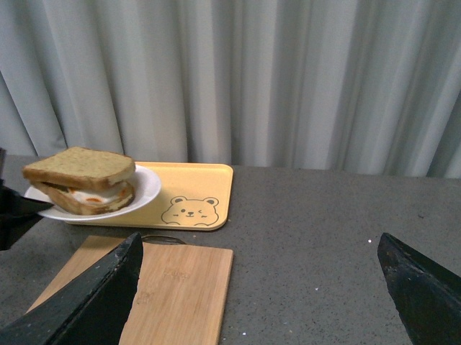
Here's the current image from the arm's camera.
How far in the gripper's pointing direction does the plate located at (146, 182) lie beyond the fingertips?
Roughly 349 millimeters ahead of the tips.

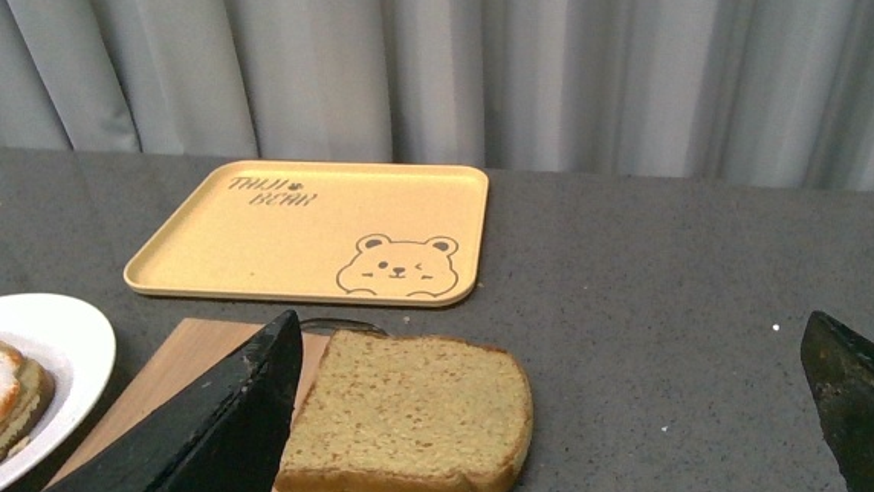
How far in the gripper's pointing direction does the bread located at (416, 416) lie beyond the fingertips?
Roughly 186 millimeters ahead of the tips.

